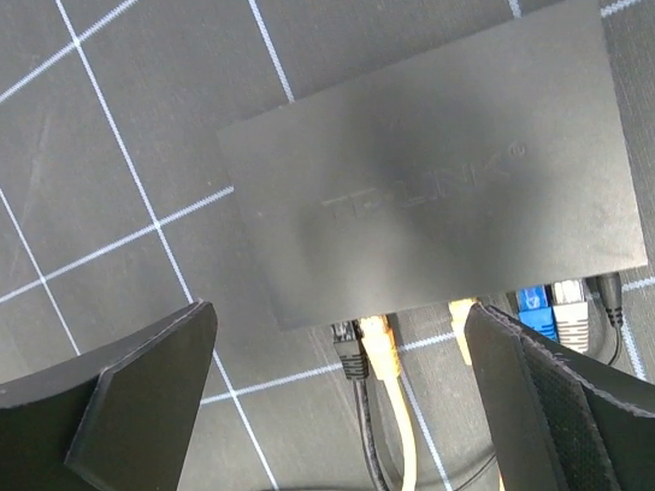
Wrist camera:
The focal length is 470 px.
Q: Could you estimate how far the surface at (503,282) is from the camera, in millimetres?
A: 186
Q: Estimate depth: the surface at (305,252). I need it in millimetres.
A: 215
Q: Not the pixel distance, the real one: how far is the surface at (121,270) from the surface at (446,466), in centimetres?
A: 21.7
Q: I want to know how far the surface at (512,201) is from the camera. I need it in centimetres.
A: 17.9
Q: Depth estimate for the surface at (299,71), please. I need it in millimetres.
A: 224
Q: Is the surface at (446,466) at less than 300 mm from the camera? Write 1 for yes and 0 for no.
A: 1
